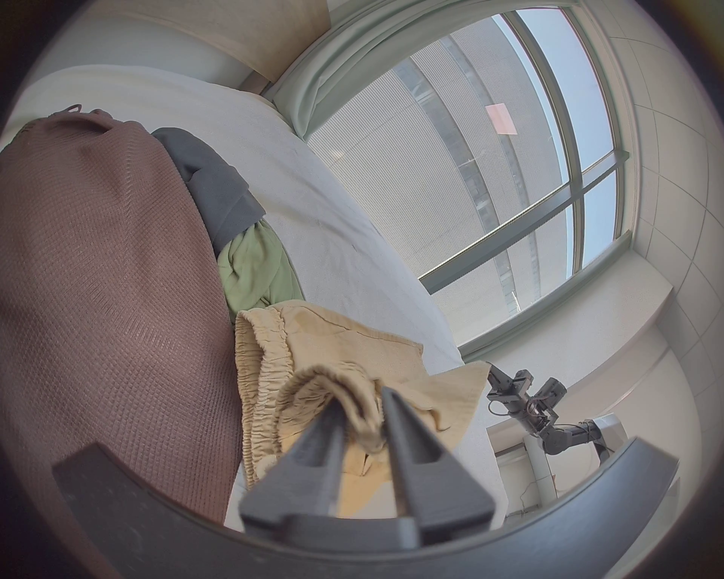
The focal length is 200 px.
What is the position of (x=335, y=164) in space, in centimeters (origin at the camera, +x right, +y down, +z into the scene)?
(-15.5, -72.4, 100.9)

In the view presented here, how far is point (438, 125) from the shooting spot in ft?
2.864

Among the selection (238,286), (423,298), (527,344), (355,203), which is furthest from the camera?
(527,344)

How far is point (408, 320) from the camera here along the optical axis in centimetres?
58.6

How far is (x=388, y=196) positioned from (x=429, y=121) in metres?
0.520

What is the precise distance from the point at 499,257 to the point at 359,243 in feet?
4.389

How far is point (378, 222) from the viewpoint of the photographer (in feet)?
4.126

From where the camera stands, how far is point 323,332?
214 millimetres

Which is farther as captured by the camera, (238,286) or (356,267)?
(356,267)

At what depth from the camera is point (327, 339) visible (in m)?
0.213

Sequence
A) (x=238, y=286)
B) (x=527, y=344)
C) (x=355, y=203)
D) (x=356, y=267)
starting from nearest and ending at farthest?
1. (x=238, y=286)
2. (x=356, y=267)
3. (x=355, y=203)
4. (x=527, y=344)

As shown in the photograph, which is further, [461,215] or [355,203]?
[461,215]

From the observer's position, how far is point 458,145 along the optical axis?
94.0 centimetres

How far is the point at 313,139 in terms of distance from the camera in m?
0.894

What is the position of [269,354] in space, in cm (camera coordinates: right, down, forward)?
(-6.1, 4.3, 11.8)

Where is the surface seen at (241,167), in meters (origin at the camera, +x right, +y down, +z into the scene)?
(-0.190, -0.194, 0.247)

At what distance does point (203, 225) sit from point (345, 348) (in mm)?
198

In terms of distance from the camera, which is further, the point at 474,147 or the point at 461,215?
the point at 461,215

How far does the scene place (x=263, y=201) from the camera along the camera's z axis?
261 mm

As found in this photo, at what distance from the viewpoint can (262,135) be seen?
0.383m

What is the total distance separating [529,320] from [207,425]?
236.9cm

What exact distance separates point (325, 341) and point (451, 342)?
3.775 feet

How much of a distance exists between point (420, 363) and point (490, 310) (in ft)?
5.499
